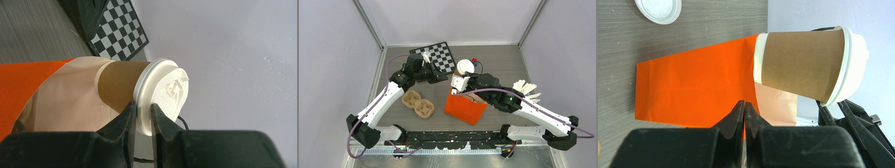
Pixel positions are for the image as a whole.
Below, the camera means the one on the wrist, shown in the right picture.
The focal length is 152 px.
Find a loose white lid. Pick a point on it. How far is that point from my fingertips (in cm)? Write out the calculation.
Where the fingertips would meet: pixel (744, 103), depth ≈ 14.9 cm
Loose white lid: pixel (658, 10), depth ≈ 30.9 cm
Forward = object depth - fingertip depth = 30.9 - 14.9 = 16.0 cm
Right of the fingertips ≈ -17.9 cm
Down from the fingertips ≈ -17.2 cm
Distance = √(forward² + right² + down²) = √(16.0² + (-17.9)² + (-17.2)²) = 29.5 cm
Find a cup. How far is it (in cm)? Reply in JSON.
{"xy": [801, 63], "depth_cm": 15.1}
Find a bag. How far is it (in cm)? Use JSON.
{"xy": [692, 87], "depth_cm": 21.5}
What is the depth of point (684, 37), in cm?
37.6
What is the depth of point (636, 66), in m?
0.302
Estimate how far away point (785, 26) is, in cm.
70.6
